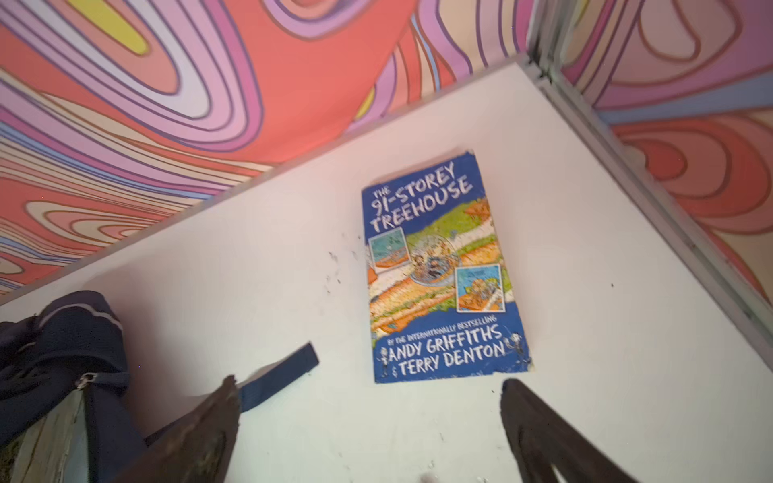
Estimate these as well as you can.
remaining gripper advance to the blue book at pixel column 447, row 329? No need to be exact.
Close to 5 in.
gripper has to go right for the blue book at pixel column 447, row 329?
Yes
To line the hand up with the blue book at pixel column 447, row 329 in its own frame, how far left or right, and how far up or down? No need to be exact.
Shift 2 in to the right and 4 in down.
